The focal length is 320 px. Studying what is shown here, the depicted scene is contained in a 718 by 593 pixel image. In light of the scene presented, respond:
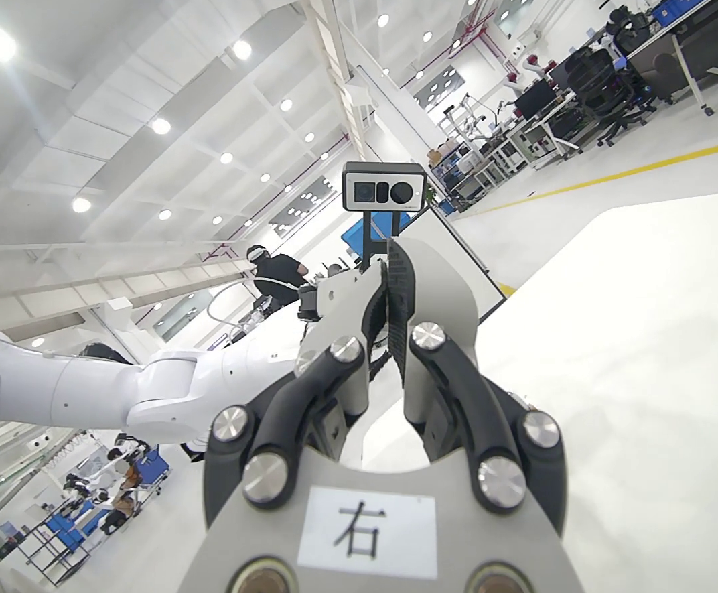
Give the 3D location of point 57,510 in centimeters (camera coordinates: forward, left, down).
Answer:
(391.5, 370.3, 264.3)

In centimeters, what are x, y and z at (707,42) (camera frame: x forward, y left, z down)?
(190.3, -264.8, -189.0)

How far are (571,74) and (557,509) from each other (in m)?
4.86

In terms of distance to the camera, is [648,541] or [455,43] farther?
[455,43]

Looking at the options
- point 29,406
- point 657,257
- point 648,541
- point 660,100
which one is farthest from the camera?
point 660,100

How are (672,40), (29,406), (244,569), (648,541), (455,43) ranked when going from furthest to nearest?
(455,43) → (672,40) → (29,406) → (648,541) → (244,569)

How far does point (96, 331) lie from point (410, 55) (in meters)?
7.02

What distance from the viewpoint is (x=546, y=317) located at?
43.0cm

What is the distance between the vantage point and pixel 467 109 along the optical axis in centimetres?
535.6

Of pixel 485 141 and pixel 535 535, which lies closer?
pixel 535 535

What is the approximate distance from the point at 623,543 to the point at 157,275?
6.86 m

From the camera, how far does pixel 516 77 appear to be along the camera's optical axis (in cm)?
513.4

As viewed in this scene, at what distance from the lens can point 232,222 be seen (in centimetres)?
640.9

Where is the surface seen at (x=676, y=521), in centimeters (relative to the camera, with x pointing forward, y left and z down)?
(17.2, -17.9, 12.9)

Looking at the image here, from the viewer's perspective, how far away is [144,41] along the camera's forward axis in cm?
241.5

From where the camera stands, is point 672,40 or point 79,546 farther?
point 79,546

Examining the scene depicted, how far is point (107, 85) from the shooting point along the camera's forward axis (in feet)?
8.43

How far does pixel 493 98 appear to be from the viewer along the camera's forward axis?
17.435 ft

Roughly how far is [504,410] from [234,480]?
0.06m

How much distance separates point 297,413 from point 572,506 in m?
0.26

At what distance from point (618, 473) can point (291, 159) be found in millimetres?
6585

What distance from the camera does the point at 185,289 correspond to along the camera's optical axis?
606.6cm

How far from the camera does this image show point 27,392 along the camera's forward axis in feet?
1.25
